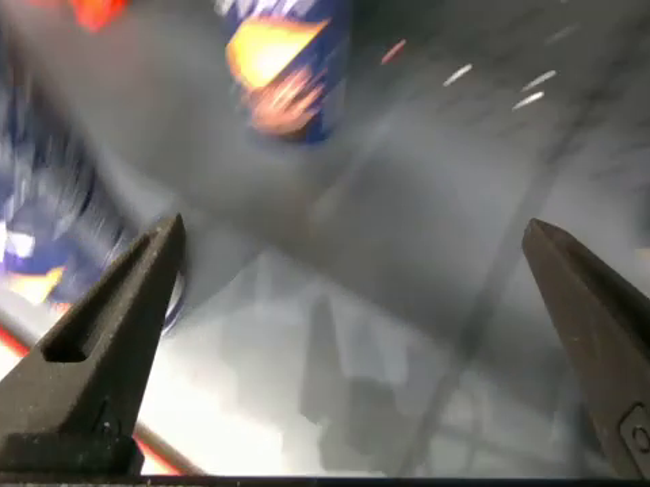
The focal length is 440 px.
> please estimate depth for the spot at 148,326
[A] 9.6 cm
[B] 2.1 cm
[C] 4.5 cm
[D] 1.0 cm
A
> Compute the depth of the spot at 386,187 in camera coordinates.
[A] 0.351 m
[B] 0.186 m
A
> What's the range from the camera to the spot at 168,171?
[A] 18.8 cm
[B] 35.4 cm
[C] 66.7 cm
B
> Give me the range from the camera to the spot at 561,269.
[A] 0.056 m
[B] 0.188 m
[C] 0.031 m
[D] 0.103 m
D
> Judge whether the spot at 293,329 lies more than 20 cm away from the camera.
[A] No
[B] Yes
B
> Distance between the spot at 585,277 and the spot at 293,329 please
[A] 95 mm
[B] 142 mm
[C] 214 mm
C
